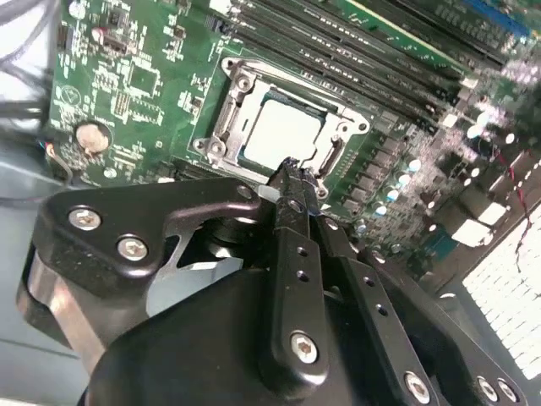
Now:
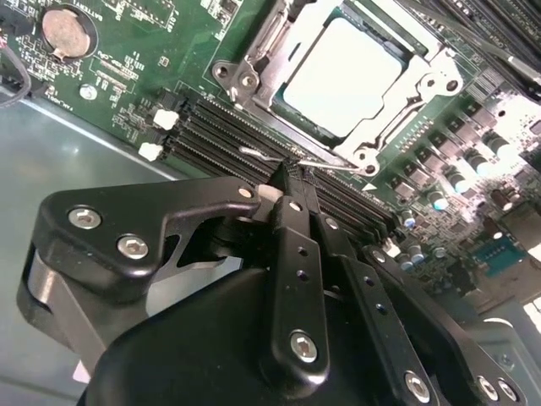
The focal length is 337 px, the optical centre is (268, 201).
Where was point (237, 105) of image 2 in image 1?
[214, 165]
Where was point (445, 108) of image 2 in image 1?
[364, 142]
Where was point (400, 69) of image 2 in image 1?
[320, 123]
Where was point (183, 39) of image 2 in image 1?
[170, 128]
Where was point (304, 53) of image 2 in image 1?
[252, 125]
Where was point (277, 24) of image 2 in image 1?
[229, 110]
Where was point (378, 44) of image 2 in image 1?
[300, 111]
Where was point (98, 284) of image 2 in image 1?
on the gripper
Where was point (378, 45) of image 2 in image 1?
[300, 111]
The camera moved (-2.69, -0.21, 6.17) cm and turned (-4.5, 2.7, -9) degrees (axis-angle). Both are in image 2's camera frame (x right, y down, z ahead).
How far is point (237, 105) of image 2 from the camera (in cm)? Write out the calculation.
Match in image 1: (214, 165)
Lens distortion: small
With the camera's turn undone = (214, 165) rotated by (4.5, -2.7, 9) degrees = (205, 128)
Parallax in x = 205 − 237 = -32 px
Pixels from centre = 205 − 268 = -63 px
Depth = (focal length × move right − pixels from centre × move ahead) / parallax = (337 × (-2.69) − (-63) × 6.17) / (-32) = (-906.53 − (-388.71)) / (-32) = -517.82 / (-32) = 16.2 cm
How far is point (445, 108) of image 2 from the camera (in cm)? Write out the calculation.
Match in image 1: (364, 142)
Lens distortion: small
With the camera's turn undone = (364, 142) rotated by (4.5, -2.7, 9) degrees = (359, 130)
Parallax in x = 359 − 445 = -86 px
Pixels from centre = 359 − 268 = 91 px
Depth = (focal length × move right − pixels from centre × move ahead) / parallax = (337 × (-2.69) − 91 × 6.17) / (-86) = (-906.53 − 561.47) / (-86) = -1468 / (-86) = 17.1 cm
